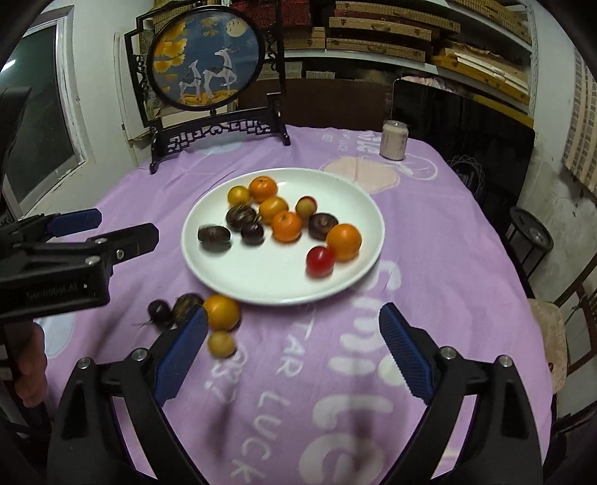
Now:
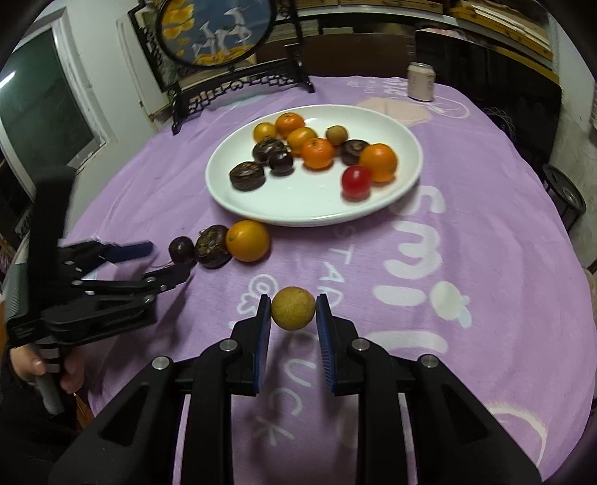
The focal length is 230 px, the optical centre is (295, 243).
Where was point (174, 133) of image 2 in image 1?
[152, 172]
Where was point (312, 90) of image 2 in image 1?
[288, 142]
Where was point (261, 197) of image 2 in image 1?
[232, 269]
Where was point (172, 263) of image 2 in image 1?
[151, 322]
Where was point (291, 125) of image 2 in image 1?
[264, 191]
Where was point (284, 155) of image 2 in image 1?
[255, 227]
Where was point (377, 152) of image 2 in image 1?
[343, 233]
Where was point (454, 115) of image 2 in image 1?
[422, 176]
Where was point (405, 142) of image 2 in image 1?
[370, 216]
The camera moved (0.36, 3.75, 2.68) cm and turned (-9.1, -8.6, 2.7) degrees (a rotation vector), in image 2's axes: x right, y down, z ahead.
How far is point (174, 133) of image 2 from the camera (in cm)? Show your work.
Same point in image 1: (152, 172)
Lens distortion: too large to triangulate
Estimated depth ≈ 49.9 cm
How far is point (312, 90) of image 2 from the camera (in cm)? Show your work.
Same point in image 1: (288, 142)
Lens distortion: too large to triangulate
Estimated depth ≈ 48.8 cm
